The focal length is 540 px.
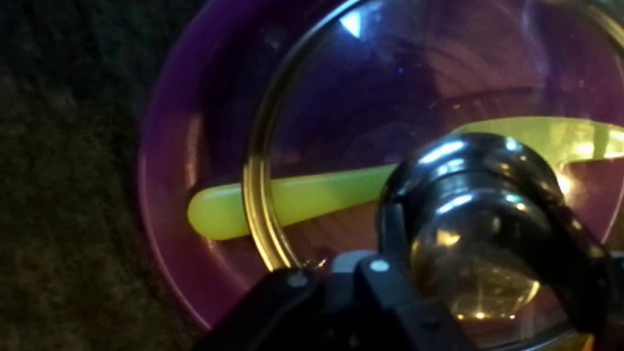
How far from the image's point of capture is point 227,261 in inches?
8.27

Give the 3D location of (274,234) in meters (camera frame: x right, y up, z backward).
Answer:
(-0.013, -0.021, -0.191)

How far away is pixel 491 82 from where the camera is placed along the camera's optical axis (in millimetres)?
194

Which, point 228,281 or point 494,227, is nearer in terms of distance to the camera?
point 494,227

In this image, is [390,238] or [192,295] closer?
[390,238]

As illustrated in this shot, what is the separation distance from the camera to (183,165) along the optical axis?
0.632 ft

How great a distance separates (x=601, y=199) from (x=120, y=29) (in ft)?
0.623

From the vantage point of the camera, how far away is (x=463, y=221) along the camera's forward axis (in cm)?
14.5

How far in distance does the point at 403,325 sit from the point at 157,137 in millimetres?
117

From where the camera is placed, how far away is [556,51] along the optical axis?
0.187 m

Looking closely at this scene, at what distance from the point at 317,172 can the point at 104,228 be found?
0.084 m

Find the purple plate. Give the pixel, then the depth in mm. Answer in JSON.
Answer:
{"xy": [170, 137], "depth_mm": 185}

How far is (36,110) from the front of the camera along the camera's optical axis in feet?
0.647

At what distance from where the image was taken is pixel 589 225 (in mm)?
211

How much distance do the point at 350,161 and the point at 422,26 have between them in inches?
2.15

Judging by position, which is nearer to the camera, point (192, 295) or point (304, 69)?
point (304, 69)

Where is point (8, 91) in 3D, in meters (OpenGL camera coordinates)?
(-0.101, 0.028, -0.194)

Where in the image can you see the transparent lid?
(406,100)

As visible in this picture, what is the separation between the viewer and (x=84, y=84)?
0.196 meters
